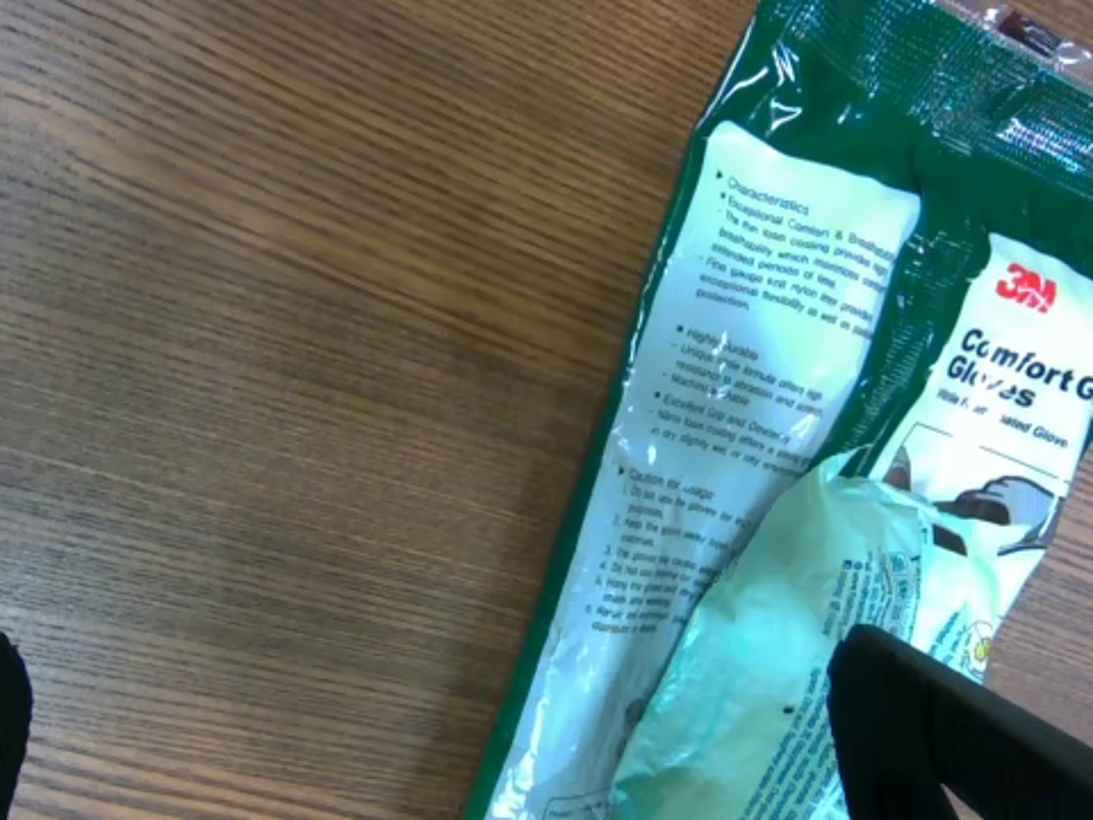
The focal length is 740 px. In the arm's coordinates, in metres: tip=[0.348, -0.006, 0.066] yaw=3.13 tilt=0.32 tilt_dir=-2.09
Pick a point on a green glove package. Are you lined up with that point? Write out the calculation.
Green glove package: at (907, 297)
Where the gripper would land: (387, 497)
Gap right in the image ≈ 0.117 m
Gap up in the image ≈ 0.047 m
Image right, in the arm's axes = (cos(yaw), sin(yaw)) = (cos(3.13), sin(3.13)) = (-1.000, 0.012)
Image up, in the arm's axes = (-sin(yaw), cos(yaw)) = (-0.012, -1.000)
Move = gap right × image right + gap up × image up = 0.117 × (-1.000, 0.012) + 0.047 × (-0.012, -1.000) = (-0.118, -0.046) m
Goal = tip + move = (0.348, -0.006) + (-0.118, -0.046) = (0.230, -0.052) m
Distance to move = √((-0.118)² + (-0.046)²) = 0.127 m
Lined up (within 0.02 m)? 0.127 ≥ 0.02, so no
